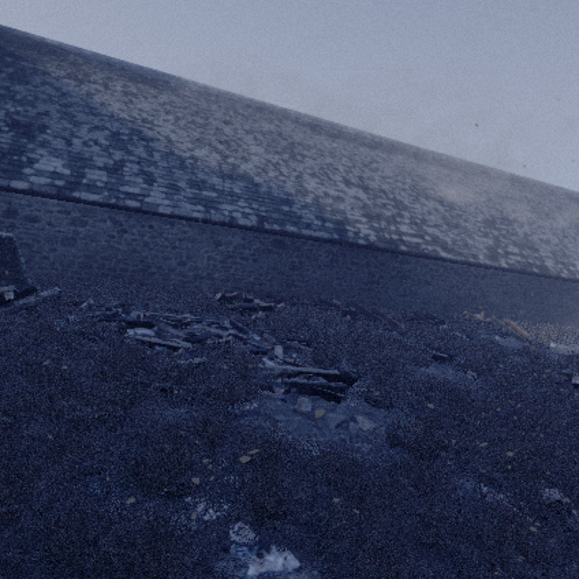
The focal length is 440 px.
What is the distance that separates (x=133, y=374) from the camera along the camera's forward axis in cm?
601

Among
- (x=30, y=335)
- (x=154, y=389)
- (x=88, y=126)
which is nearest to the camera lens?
(x=154, y=389)

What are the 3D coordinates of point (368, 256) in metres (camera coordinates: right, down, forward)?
(3.14, -1.37, 17.38)

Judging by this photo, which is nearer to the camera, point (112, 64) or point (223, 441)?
point (223, 441)

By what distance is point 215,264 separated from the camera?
15094 mm

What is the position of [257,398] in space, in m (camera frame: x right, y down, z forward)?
(-0.50, 1.69, 6.94)

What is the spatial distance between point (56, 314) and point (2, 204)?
222 inches

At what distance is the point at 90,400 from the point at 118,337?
3571 mm

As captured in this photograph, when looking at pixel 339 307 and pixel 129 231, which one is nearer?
pixel 129 231

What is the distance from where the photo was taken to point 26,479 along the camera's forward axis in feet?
12.4

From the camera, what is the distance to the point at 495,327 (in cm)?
1765

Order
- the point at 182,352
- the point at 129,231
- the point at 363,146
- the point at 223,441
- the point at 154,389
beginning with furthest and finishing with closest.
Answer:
the point at 363,146 → the point at 129,231 → the point at 182,352 → the point at 154,389 → the point at 223,441

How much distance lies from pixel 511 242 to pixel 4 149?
21.8 meters

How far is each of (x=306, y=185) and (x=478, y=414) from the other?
13046 mm

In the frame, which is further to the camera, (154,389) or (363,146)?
(363,146)

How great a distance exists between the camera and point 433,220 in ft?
66.9

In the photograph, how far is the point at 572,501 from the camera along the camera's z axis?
4.74 meters

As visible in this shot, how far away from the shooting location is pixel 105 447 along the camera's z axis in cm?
440

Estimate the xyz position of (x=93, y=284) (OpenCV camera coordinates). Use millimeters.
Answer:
(-5734, -166, 12859)

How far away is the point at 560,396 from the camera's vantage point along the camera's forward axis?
8.94 metres

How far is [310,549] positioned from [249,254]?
40.7ft

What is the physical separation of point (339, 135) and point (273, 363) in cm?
1724

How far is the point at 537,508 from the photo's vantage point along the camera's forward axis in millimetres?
4650
